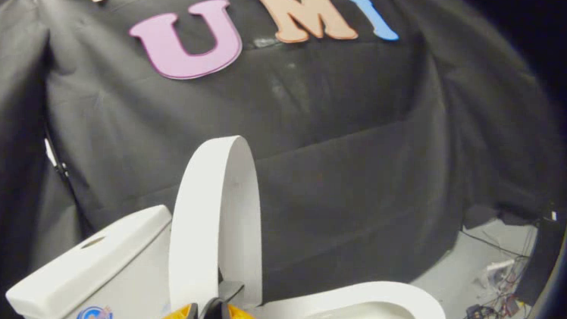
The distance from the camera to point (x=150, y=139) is 582 mm.
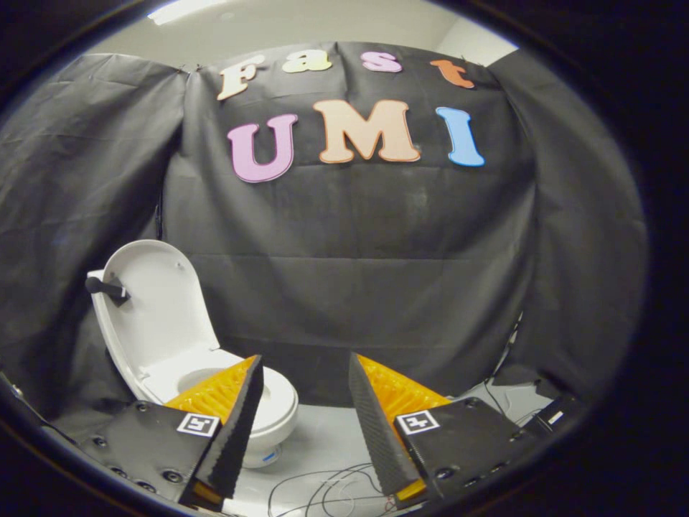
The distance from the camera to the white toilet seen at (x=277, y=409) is 359 mm.
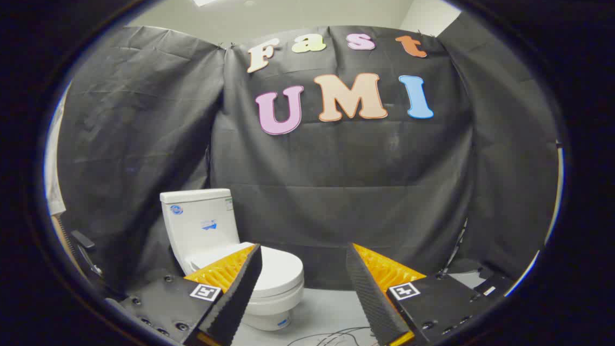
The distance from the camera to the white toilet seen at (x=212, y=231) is 646 mm.
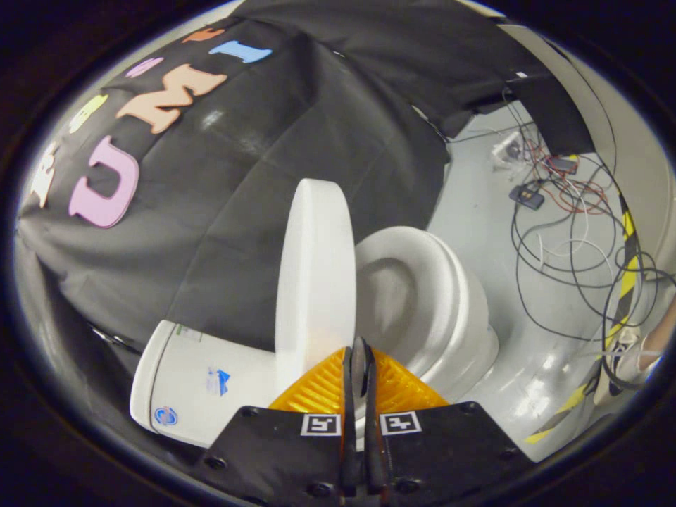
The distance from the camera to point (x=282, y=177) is 651 mm.
